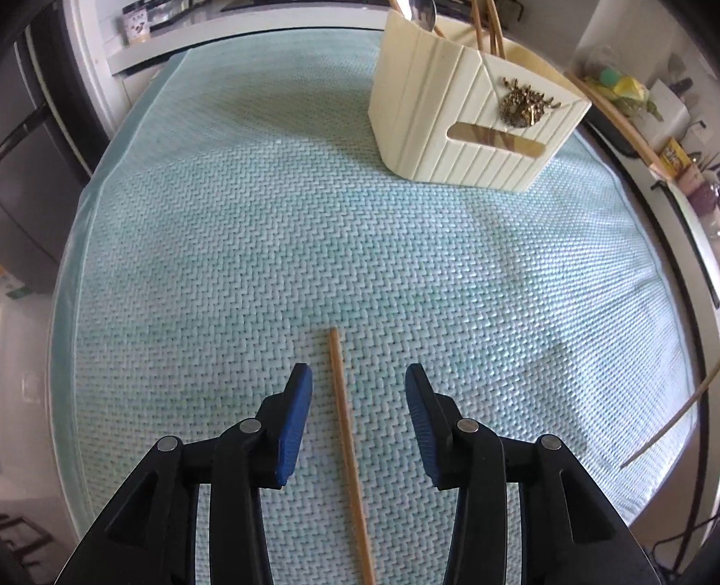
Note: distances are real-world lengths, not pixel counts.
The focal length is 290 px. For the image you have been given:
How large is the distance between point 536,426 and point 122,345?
0.932ft

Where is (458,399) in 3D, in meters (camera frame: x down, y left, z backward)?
(0.064, -0.059, -0.157)

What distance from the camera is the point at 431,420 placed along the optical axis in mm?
82

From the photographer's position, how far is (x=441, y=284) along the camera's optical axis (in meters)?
0.187

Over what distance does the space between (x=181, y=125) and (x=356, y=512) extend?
37.3 centimetres

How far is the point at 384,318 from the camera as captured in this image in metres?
0.172

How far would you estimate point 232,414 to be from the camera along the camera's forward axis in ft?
0.449

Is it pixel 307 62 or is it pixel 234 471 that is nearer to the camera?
pixel 234 471

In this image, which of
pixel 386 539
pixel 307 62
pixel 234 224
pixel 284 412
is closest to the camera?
pixel 284 412

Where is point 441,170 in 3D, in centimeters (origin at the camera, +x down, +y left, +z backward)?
(-9.8, -6.5, -20.8)

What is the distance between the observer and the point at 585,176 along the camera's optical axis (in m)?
0.295

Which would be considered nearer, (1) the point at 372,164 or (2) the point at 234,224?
(2) the point at 234,224

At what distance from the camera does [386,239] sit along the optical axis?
0.637 ft

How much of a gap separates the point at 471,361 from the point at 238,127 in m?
0.286

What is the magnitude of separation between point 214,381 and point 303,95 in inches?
11.82

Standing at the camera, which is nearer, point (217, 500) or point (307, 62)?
point (217, 500)

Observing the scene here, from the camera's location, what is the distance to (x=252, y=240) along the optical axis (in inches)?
7.14

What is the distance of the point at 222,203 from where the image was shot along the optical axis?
0.191m

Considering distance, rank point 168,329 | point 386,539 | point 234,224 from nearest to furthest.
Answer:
point 386,539
point 168,329
point 234,224

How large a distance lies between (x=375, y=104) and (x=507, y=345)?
0.761ft

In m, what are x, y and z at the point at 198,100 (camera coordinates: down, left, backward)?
(-0.235, 0.195, -0.249)

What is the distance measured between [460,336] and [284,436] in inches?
5.17

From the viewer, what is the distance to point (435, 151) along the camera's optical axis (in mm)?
190
